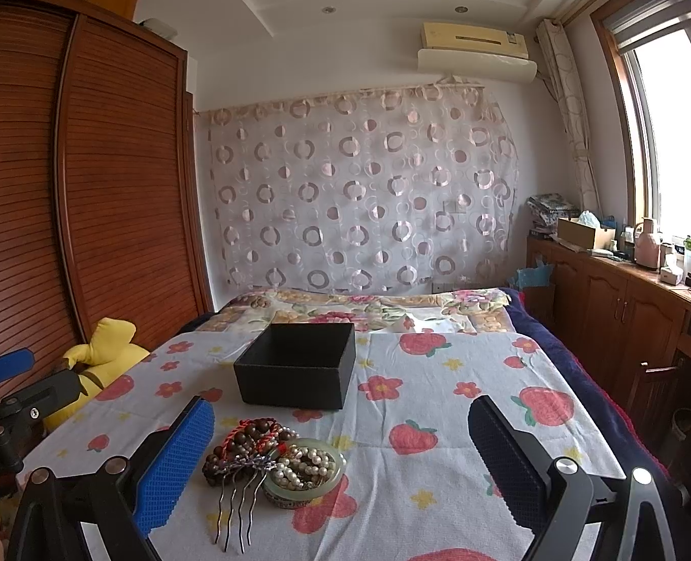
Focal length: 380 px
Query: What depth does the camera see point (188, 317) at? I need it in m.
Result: approx. 1.218 m
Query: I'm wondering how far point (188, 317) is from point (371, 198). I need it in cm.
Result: approx. 86.6 cm
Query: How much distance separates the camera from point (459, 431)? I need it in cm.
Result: approx. 36.0 cm
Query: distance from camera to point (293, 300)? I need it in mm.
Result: approx. 1353 mm
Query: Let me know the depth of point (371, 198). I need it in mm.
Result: approx. 1551 mm
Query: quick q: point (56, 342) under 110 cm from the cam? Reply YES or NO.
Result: YES
